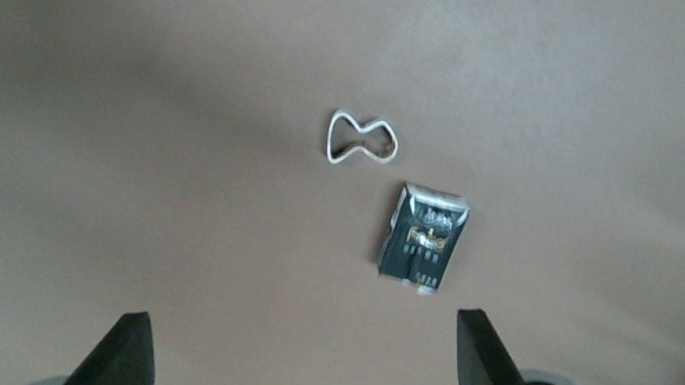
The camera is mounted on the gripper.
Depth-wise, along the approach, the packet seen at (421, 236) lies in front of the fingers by twenty-four centimetres.
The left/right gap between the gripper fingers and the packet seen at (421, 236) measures eight centimetres right.
